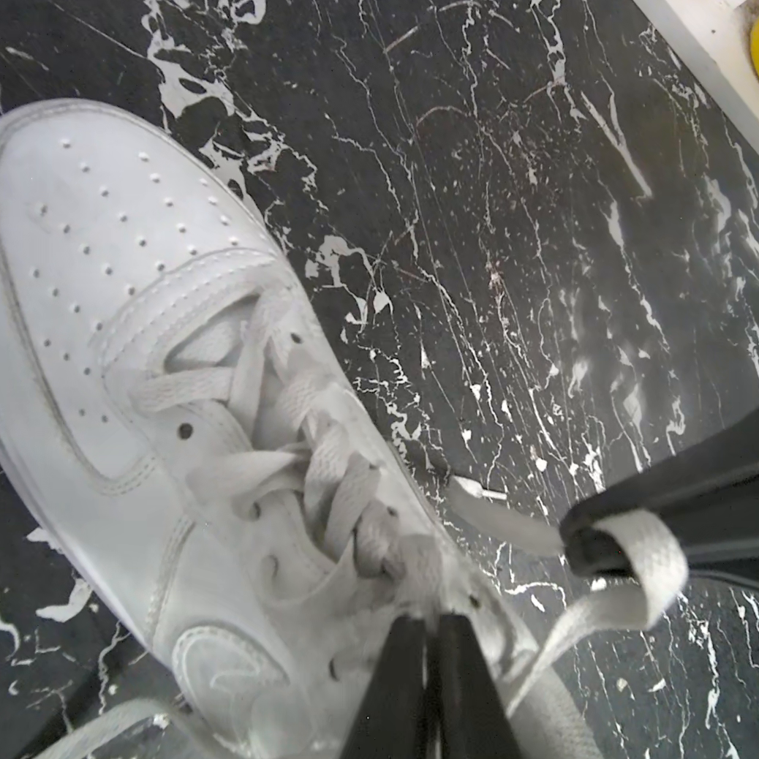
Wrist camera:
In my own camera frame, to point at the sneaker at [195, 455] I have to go up.
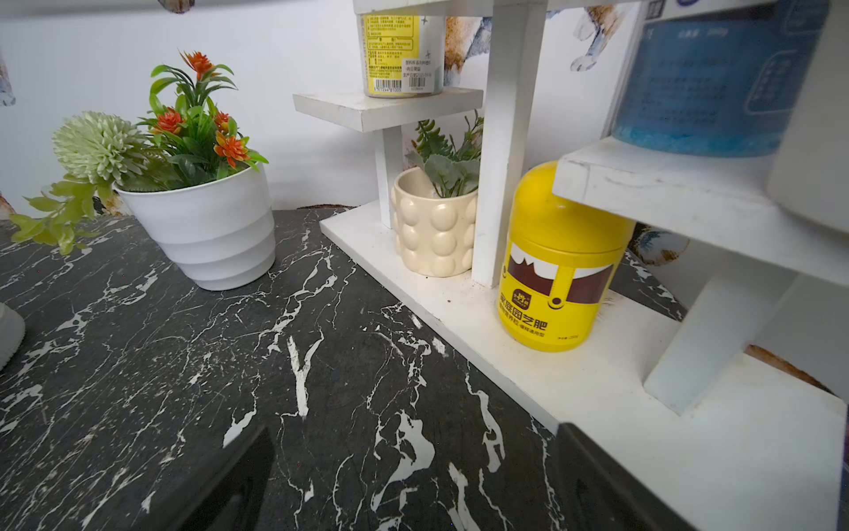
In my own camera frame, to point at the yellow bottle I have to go up.
